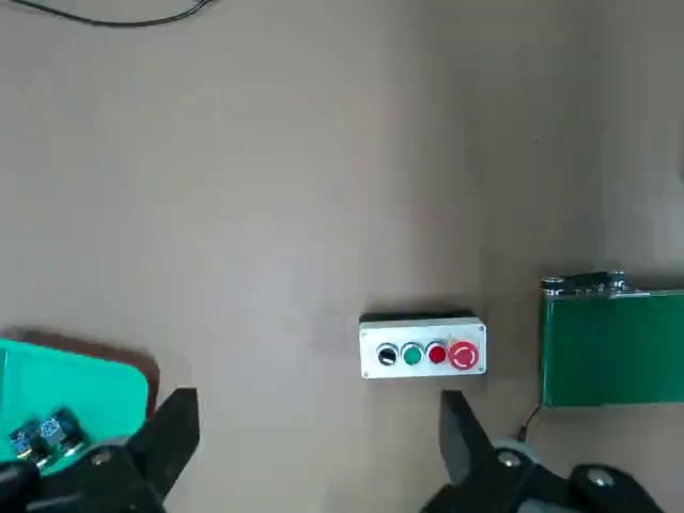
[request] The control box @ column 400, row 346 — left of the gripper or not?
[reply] No
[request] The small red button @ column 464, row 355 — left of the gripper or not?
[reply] No
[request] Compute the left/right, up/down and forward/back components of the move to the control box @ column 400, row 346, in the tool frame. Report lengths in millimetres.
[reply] Right: 78 mm / down: 114 mm / forward: 393 mm
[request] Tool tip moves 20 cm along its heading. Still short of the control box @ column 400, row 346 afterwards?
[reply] Yes
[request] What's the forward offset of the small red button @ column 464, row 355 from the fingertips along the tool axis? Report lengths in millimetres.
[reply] 380 mm
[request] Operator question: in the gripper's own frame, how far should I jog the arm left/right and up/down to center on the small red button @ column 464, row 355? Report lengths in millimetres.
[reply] Right: 160 mm / down: 120 mm
